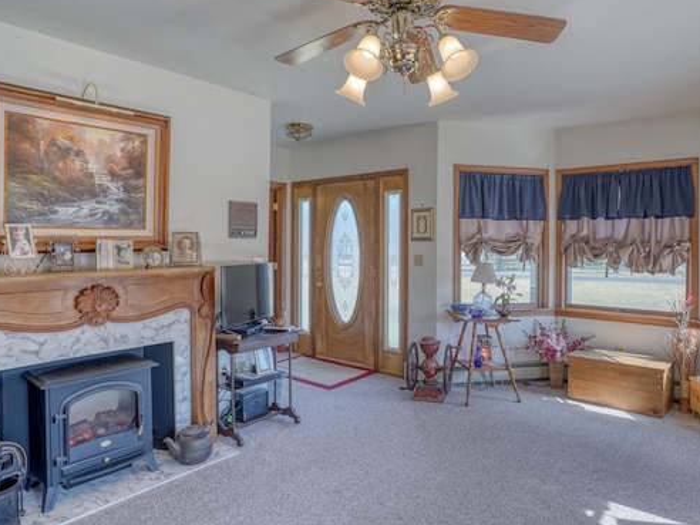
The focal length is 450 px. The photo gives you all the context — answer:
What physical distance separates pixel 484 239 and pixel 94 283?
3360mm

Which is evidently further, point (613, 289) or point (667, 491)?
point (613, 289)

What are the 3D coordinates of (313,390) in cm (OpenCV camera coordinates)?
(-34, 121, 430)

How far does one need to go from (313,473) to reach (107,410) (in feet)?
4.14

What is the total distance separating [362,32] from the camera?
240cm

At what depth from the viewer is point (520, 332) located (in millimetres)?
4514

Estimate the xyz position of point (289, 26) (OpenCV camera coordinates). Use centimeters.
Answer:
(-33, -129, 250)

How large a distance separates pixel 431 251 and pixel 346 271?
1152mm

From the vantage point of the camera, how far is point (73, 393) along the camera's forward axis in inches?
98.4

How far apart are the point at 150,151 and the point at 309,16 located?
143 centimetres

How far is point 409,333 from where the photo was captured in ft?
15.1

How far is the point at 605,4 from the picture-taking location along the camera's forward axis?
2.20 metres

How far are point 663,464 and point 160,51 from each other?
407cm

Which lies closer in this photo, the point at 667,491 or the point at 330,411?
the point at 667,491

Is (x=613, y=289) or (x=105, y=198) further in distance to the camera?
(x=613, y=289)

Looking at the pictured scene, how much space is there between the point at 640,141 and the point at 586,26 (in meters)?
2.23

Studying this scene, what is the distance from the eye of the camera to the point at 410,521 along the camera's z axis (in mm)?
2234

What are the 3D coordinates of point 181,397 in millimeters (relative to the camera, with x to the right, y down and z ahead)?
(-1112, 894, 3055)

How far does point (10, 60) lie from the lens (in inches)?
102

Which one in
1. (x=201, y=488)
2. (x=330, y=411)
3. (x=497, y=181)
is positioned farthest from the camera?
(x=497, y=181)

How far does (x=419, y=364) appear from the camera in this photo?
166 inches

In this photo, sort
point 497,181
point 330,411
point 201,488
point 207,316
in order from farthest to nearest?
point 497,181
point 330,411
point 207,316
point 201,488

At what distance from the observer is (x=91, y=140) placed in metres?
2.85
